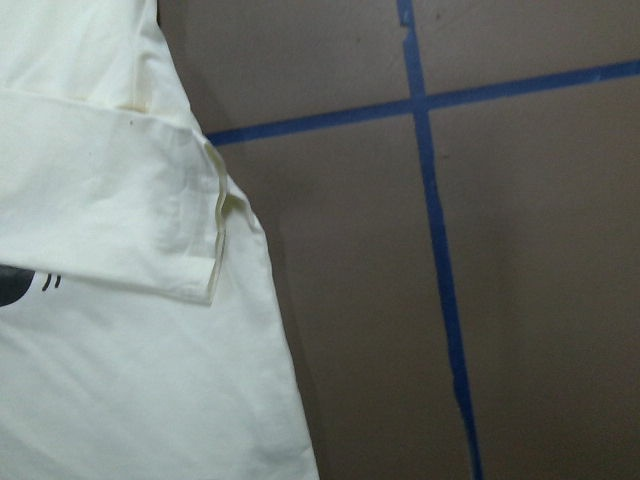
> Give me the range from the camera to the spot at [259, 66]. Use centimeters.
Roughly 32.3 centimeters from the viewpoint.
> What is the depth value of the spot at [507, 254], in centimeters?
Maybe 29.8 centimeters.
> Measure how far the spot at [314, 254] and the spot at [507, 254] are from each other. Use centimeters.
Looks like 12.6 centimeters.
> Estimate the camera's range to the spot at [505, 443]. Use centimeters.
Around 29.4 centimeters.
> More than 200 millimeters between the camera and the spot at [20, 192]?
Yes
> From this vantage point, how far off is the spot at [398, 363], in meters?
Looks like 0.304 meters.
